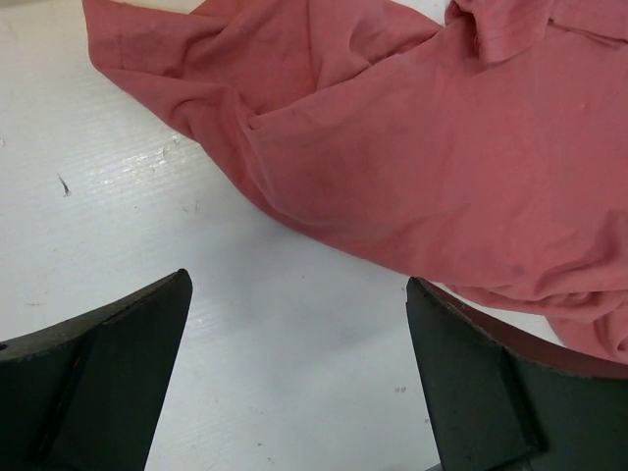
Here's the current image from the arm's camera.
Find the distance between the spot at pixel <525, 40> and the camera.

Around 25.7 cm.

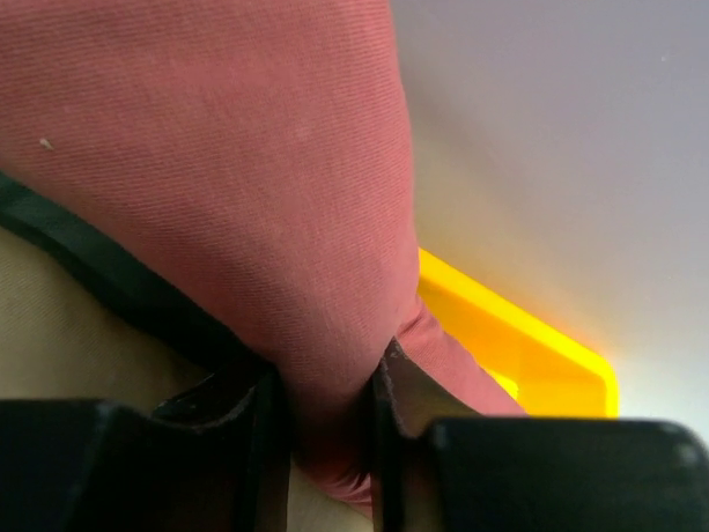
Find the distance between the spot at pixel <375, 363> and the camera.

Around 10.6 cm.

